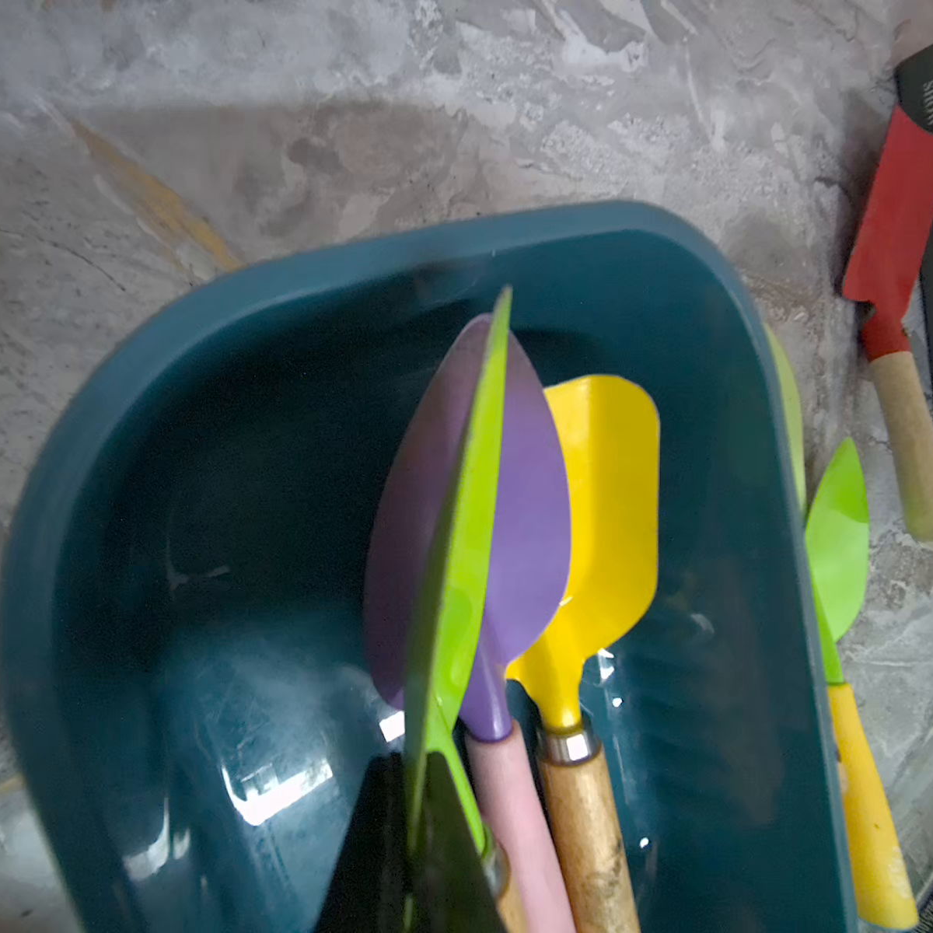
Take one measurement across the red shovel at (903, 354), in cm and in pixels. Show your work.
Actual size ~ 18.9 cm
Edges: (889, 129), (916, 538)
Size in pixels = sqrt((916 - 889)**2 + (538 - 129)**2) = 410 px
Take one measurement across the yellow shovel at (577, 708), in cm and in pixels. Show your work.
Actual size ~ 15.1 cm
Edges: (568, 894), (595, 376)
Size in pixels = sqrt((595 - 568)**2 + (894 - 376)**2) = 519 px
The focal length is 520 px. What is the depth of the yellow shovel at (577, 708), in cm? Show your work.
Depth = focal length * actual size / size in pixels = 520 * 15.1 / 519 = 15.1 cm
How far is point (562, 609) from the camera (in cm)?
16.4
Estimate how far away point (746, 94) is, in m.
0.23
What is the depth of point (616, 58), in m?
0.19
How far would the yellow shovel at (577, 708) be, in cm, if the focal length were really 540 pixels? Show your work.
Depth = focal length * actual size / size in pixels = 540 * 15.1 / 519 = 15.7 cm
